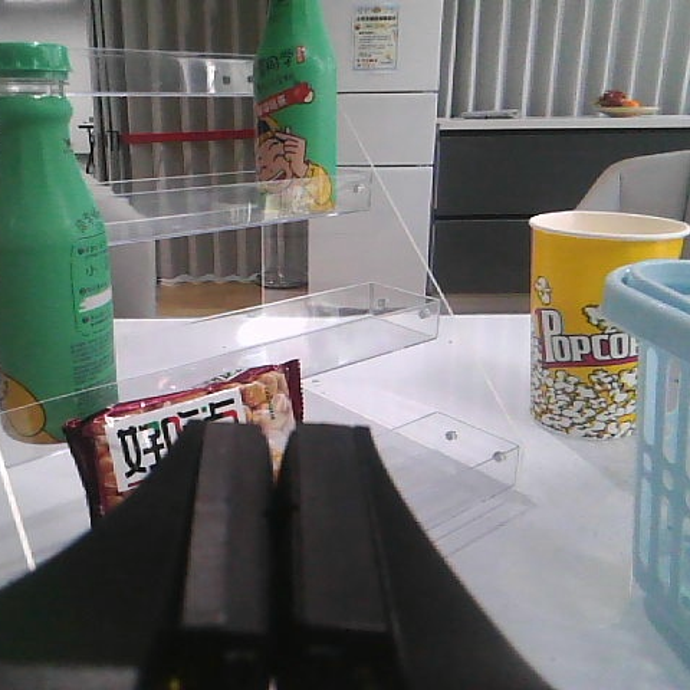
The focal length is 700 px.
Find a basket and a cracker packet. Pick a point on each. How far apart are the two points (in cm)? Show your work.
Basket: at (687, 433), depth: about 33.6 cm
Cracker packet: at (147, 440), depth: about 35.9 cm
Difference across the image: about 26.0 cm
Depth difference = 35.9 - 33.6 = 2.3 cm
Straight-line distance = sqrt(difference across the image^2 + depth difference^2) = sqrt(26.0^2 + 2.3^2) = 26.1 cm
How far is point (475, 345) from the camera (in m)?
0.84
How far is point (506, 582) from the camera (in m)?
0.42
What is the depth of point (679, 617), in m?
0.36
